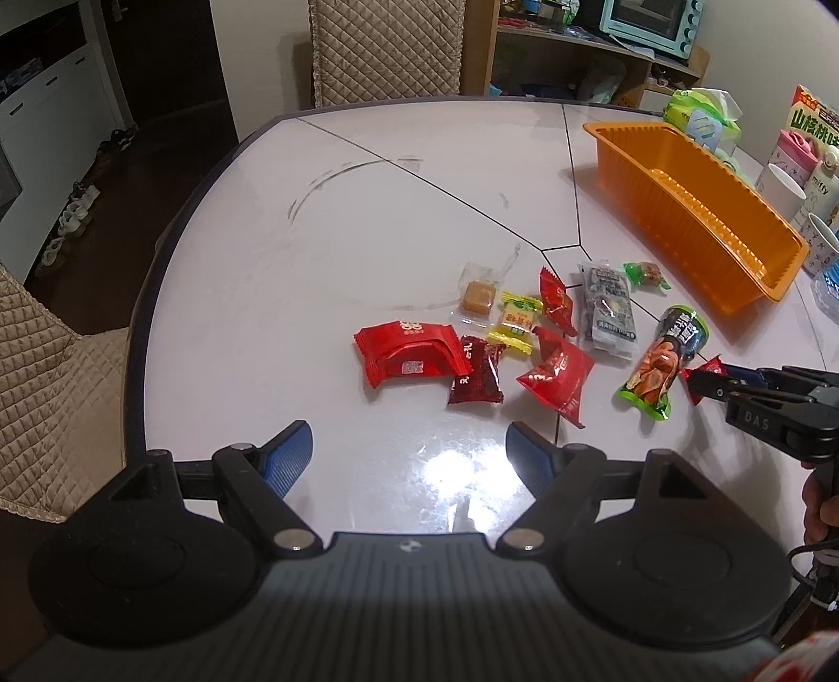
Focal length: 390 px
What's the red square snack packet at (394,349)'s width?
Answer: 1.3 inches
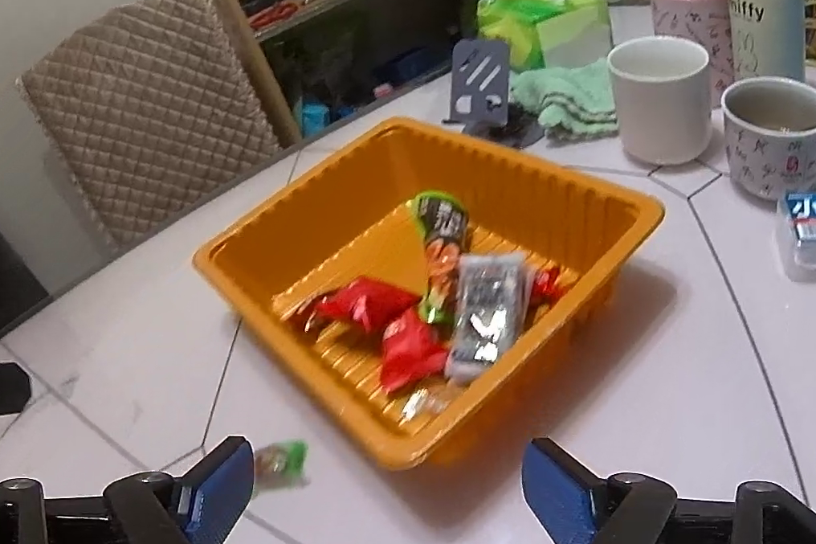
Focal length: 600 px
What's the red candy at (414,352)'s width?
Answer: 1.7 inches
